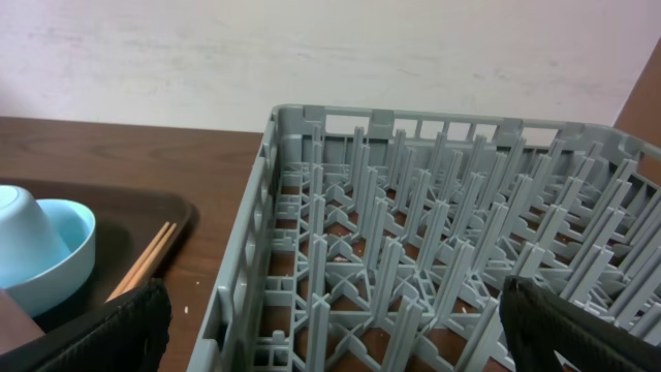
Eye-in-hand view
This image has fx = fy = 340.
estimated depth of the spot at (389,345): 24 cm
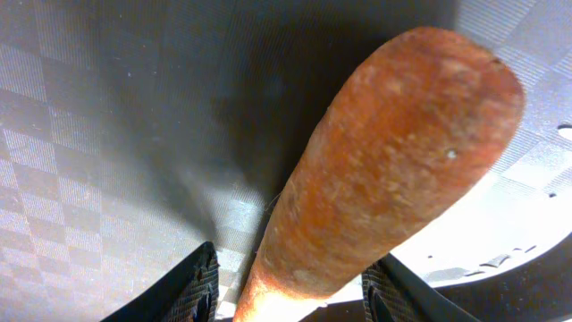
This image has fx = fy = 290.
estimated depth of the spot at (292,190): 7 cm
